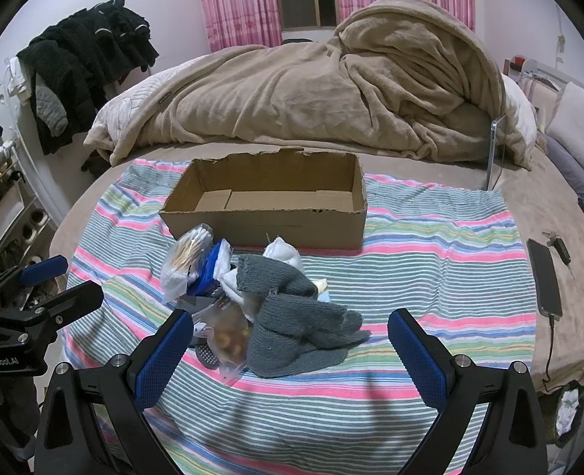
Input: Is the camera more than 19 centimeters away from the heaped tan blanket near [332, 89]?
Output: Yes
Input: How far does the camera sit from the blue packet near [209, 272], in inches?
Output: 8.8
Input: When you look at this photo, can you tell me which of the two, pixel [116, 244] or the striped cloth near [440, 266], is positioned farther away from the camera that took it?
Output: pixel [116, 244]
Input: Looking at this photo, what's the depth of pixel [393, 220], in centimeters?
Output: 31.3
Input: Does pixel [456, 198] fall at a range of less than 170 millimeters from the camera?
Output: No
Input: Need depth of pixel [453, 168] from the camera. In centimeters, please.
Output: 45.7
